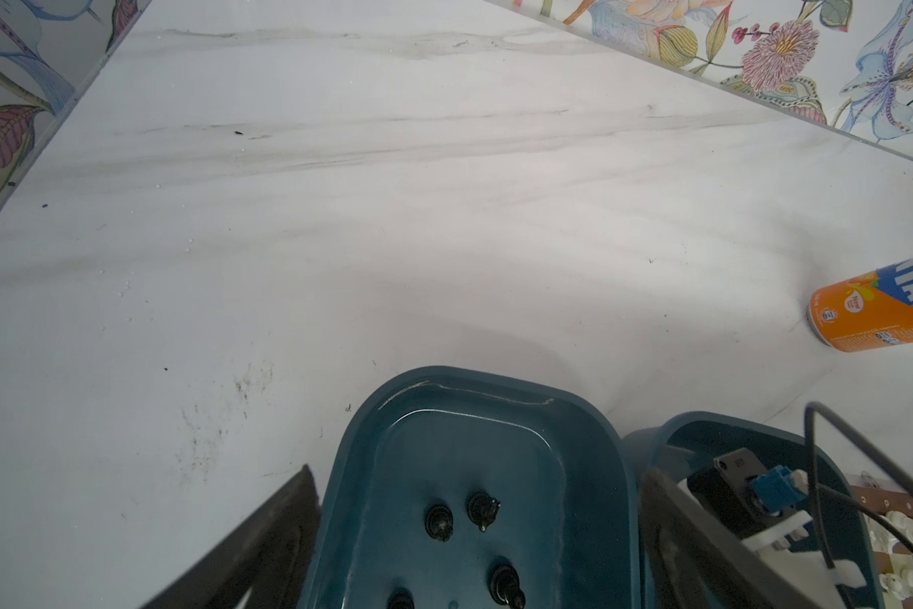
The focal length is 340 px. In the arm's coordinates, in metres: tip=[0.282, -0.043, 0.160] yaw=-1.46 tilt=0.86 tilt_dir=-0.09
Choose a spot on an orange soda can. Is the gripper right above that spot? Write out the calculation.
Orange soda can: at (861, 315)
Going straight down, the gripper lands at: (425, 462)
Offset right in the image ≈ 0.393 m
Offset up in the image ≈ 0.110 m
Image right, in the arm's axes = (cos(yaw), sin(yaw)) = (cos(-1.46), sin(-1.46)) = (0.111, -0.994)
Image up, in the arm's axes = (-sin(yaw), cos(yaw)) = (0.994, 0.111)
Move = offset right * image right + offset up * image up = 0.393 * (0.111, -0.994) + 0.110 * (0.994, 0.111) = (0.153, -0.378) m
New position = tip + move = (0.282, -0.043) + (0.153, -0.378) = (0.435, -0.421) m
Length of the move = sqrt(0.153^2 + (-0.378)^2) = 0.408 m
Lined up (within 0.02 m)? 0.408 >= 0.02, so no
